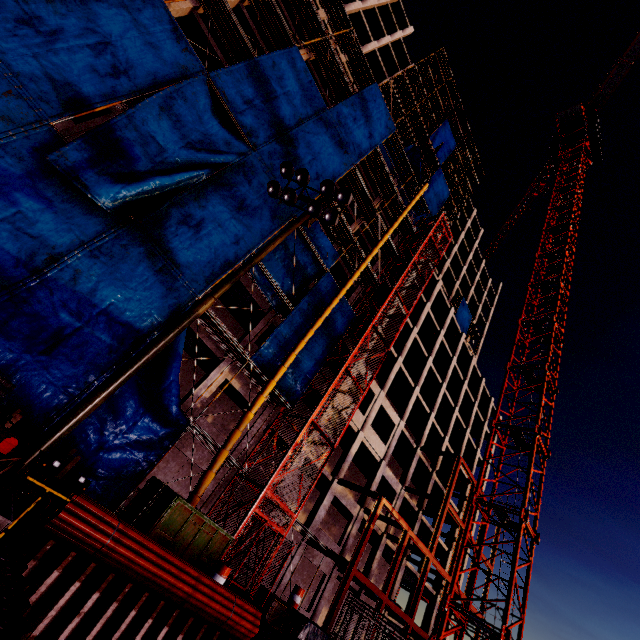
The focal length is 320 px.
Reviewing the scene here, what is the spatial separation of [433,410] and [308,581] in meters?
18.4

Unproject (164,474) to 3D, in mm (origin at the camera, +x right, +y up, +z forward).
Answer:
(-9058, -9000, 18641)

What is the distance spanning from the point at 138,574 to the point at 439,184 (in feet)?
154

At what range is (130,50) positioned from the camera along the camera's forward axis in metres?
13.5

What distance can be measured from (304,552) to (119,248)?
20310mm

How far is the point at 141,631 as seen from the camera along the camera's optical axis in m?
7.11

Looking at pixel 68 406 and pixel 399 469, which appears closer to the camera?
pixel 68 406

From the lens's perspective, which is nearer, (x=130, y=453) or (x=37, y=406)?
(x=37, y=406)

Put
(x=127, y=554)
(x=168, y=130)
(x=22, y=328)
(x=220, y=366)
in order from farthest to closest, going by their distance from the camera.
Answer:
1. (x=220, y=366)
2. (x=168, y=130)
3. (x=22, y=328)
4. (x=127, y=554)

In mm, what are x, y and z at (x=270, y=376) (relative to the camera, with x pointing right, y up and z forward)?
(-2572, -2935, 16625)

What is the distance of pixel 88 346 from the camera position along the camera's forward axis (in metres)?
11.8

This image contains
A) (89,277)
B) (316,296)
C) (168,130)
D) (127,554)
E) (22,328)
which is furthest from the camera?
(316,296)

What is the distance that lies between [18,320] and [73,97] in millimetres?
8545

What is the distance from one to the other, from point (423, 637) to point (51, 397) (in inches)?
1056

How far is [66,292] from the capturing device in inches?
452

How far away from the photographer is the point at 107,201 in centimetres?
1226

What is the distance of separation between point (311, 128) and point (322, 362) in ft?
49.5

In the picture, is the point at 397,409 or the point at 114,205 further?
the point at 397,409

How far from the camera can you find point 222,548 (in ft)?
40.5

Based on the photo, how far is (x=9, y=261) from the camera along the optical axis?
10.5 meters

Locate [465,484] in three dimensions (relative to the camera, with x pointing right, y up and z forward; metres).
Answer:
(16.80, -18.99, 36.94)

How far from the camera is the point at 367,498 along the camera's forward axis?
24.5 m

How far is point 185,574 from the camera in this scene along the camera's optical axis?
805cm
